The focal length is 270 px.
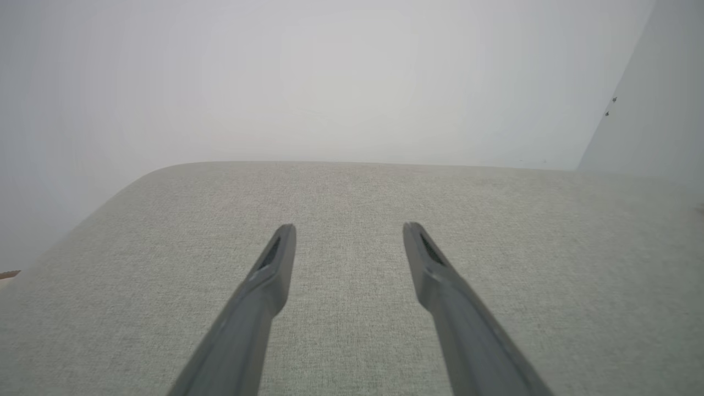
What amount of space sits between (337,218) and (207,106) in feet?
1.525

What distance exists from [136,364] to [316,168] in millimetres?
341

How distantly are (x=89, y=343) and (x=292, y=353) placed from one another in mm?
160

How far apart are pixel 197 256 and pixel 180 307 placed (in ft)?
0.200

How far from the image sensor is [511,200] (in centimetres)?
38.1

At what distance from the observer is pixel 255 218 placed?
0.334 metres

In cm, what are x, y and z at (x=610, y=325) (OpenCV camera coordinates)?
(22.3, 11.9, 22.2)

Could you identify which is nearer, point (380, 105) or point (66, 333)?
point (66, 333)

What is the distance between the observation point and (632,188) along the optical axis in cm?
45.3

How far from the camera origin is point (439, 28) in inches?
22.23

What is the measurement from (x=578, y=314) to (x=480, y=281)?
0.085 metres

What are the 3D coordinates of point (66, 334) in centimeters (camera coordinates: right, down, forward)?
(-23.1, 11.9, 20.5)

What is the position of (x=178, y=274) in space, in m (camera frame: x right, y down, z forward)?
(-0.167, 0.083, 0.256)

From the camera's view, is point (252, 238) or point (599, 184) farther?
point (599, 184)

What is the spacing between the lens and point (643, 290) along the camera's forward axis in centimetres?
25.2

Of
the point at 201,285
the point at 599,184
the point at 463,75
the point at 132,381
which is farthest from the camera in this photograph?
the point at 463,75

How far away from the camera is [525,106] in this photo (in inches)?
26.30

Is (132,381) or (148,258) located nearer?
(132,381)

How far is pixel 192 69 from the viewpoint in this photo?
56.5cm

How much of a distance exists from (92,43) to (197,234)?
535 millimetres

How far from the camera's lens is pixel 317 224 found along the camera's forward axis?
12.66 inches

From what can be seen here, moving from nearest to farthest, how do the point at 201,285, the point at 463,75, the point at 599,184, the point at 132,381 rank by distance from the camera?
the point at 132,381 → the point at 201,285 → the point at 599,184 → the point at 463,75

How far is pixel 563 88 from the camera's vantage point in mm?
653
